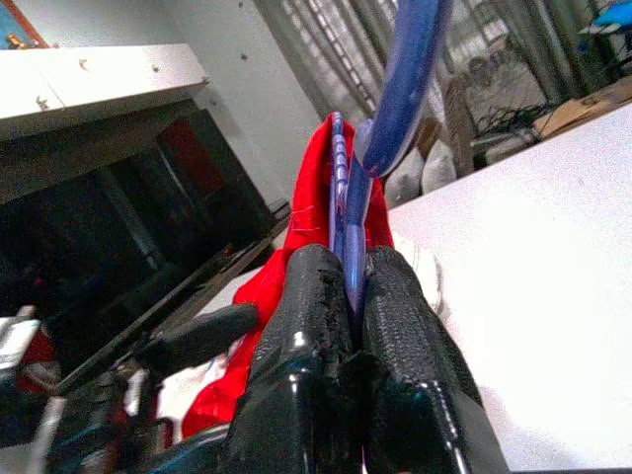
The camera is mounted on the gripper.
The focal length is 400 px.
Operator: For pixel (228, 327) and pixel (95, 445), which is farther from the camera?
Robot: For pixel (228, 327) versus pixel (95, 445), the deeper object is pixel (228, 327).
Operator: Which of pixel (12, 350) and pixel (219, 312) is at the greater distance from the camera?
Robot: In terms of distance to the camera, between pixel (12, 350) and pixel (219, 312) the larger belongs to pixel (219, 312).
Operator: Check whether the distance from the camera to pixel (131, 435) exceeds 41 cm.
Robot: No.
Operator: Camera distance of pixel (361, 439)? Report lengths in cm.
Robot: The depth at pixel (361, 439) is 6.3 cm.
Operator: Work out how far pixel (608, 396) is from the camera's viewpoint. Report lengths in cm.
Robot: In camera coordinates, pixel (608, 396) has a depth of 24.9 cm.
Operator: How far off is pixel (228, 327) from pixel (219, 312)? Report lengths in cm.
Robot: Measured in 3D, the distance from pixel (219, 312) to pixel (228, 327) is 1.0 cm.
